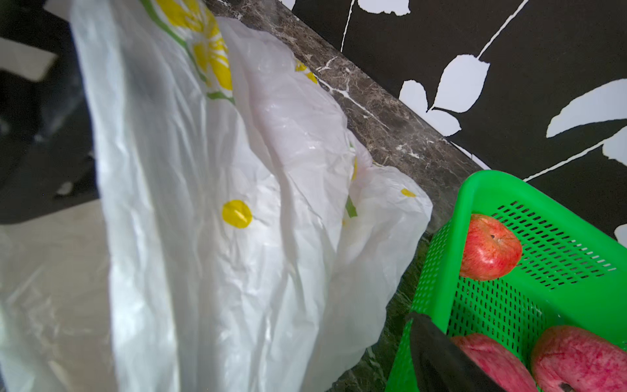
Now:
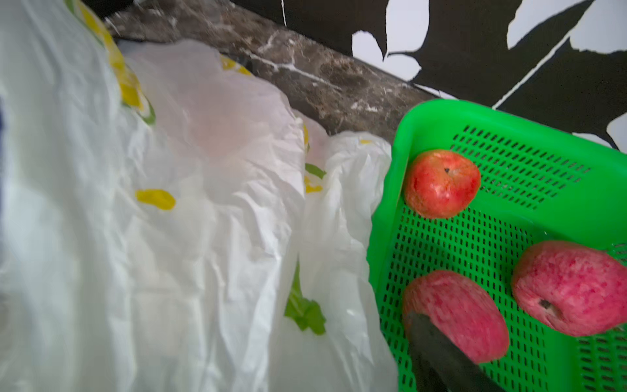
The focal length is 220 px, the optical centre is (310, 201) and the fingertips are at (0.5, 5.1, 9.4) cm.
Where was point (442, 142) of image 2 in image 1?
[487, 209]
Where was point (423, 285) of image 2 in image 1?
[466, 347]
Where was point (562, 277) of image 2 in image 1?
[590, 367]
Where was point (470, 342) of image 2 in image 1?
out of view
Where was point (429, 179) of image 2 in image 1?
[477, 242]
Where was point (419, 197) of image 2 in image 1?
[463, 256]
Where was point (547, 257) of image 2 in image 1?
[574, 344]
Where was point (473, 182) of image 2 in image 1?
[516, 255]
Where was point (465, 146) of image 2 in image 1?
[506, 218]
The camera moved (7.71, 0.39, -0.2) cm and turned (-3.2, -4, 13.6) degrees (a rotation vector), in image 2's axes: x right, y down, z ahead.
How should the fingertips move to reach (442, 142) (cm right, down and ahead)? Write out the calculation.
Same point in image 1: (487, 209)
Lens distortion: small
Corrected for the turn = (487, 209) rotated by (3.2, 4, -13.6) degrees = (510, 150)
Disparity in x = 510 - 442 = 68 px
Pixels from centre = 510 - 310 = 200 px
Depth = (focal length · move right - pixels from centre · move ahead) / disparity = (220 · 7.71 - 200 · (-0.2)) / 68 = (1696.2 - (-40)) / 68 = 1736.2 / 68 = 25.5 cm
Right of the camera ≈ 15.4 cm
Down from the camera ≈ -6.4 cm
Offset = (right, down, depth) - fingertips = (15.4, -6.4, 25.5) - (0.5, 5.1, 9.4) = (14.9, -11.5, 16.1) cm
Between the fingers? no
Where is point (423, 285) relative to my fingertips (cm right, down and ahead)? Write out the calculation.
Same point in image 1: (466, 347)
Lens distortion: small
Corrected for the turn = (466, 347) rotated by (3.2, 4, -13.6) degrees = (515, 295)
Disparity in x = 515 - 423 = 92 px
Pixels from centre = 515 - 310 = 205 px
Depth = (focal length · move right - pixels from centre · move ahead) / disparity = (220 · 7.71 - 205 · (-0.2)) / 92 = (1696.2 - (-41)) / 92 = 1737.2 / 92 = 18.9 cm
Right of the camera ≈ 9.7 cm
Down from the camera ≈ 6.8 cm
Offset = (right, down, depth) - fingertips = (9.7, 6.8, 18.9) - (0.5, 5.1, 9.4) = (9.2, 1.7, 9.5) cm
Between the fingers? no
